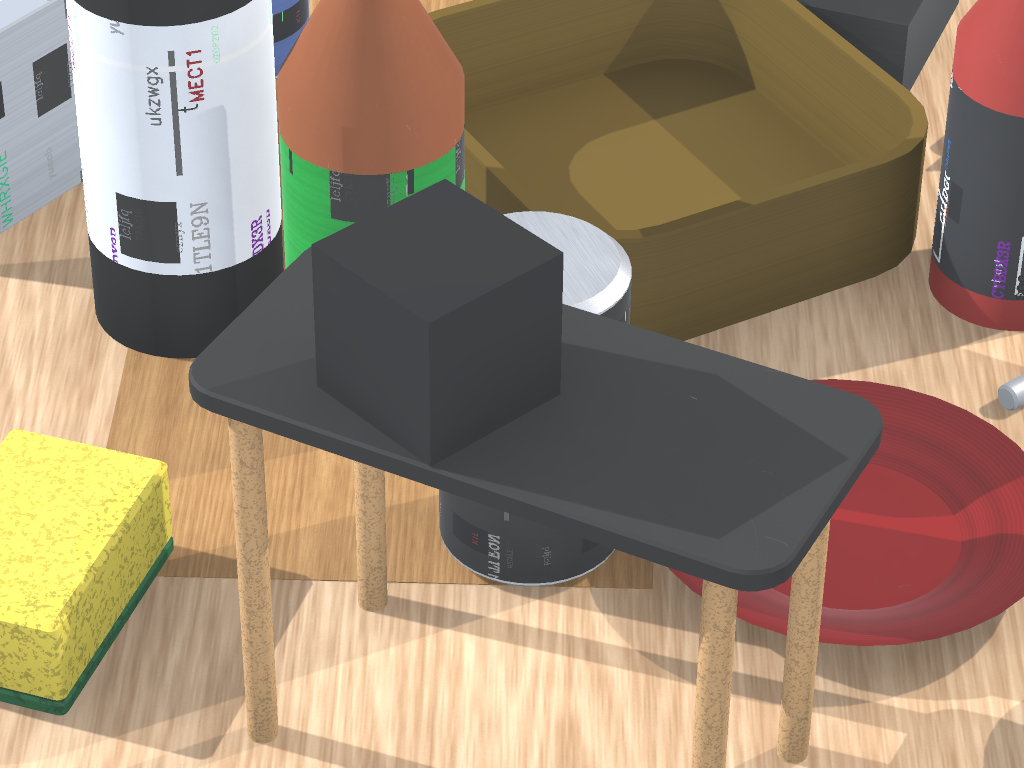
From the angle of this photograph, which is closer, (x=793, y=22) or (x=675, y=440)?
(x=675, y=440)

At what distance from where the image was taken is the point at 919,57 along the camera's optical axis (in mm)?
1336

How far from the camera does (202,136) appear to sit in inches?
43.80

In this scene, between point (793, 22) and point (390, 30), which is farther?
point (793, 22)

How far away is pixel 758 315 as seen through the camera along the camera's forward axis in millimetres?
1198

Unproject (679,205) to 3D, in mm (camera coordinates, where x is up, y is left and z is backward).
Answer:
(75, -70, -1255)

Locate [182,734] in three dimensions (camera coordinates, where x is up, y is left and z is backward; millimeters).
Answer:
(-118, 111, -1007)

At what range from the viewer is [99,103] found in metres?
1.112

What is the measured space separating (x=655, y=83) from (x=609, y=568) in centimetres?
32.6

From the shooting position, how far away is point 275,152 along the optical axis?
45.36 inches

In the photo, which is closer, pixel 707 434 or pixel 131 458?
pixel 707 434

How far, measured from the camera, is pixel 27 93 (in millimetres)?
1218

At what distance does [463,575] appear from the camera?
3.516 feet

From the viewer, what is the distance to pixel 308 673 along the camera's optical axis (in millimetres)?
1031

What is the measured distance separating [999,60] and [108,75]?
0.333 meters

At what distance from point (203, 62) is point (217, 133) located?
3.2cm

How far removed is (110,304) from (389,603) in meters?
0.193

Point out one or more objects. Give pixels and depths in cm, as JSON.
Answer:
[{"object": "block", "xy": [438, 320], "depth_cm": 85.6}, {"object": "sponge", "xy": [72, 560], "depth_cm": 101.4}]
